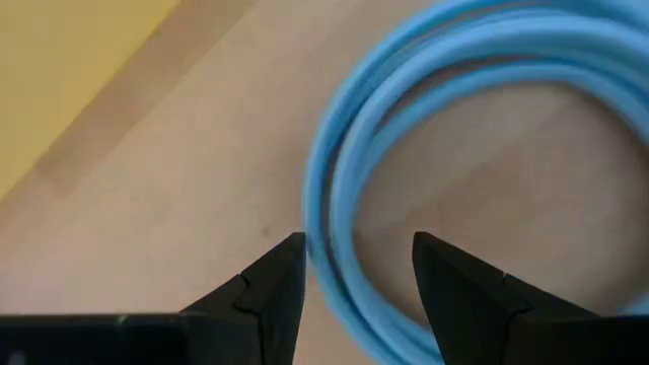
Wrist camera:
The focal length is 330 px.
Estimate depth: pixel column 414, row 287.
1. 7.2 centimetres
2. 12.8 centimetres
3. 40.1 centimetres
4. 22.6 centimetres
2
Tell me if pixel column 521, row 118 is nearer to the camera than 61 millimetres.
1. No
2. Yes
1
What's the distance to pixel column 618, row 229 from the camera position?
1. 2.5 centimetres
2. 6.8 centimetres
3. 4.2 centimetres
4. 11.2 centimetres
4
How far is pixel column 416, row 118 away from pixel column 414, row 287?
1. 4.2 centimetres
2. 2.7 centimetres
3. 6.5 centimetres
3
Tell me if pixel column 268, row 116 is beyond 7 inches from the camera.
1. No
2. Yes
1
